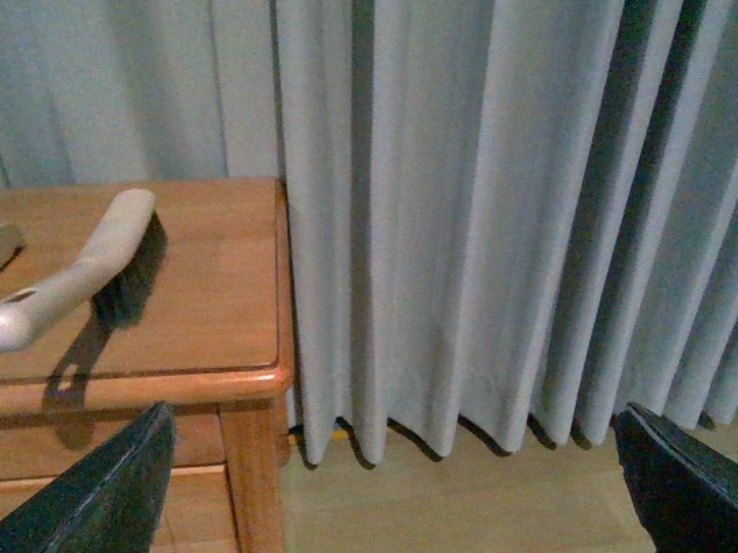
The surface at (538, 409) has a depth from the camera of 100.3 cm.
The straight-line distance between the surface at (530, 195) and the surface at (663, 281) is 29.8 cm.
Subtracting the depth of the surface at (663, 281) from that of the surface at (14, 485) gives -50.4 cm.
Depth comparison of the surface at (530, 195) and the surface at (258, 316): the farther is the surface at (530, 195).
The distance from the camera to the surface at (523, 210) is 77.9 cm.
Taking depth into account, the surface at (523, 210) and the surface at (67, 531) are 76.7 cm apart.
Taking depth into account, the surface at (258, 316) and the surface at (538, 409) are 74.6 cm apart.
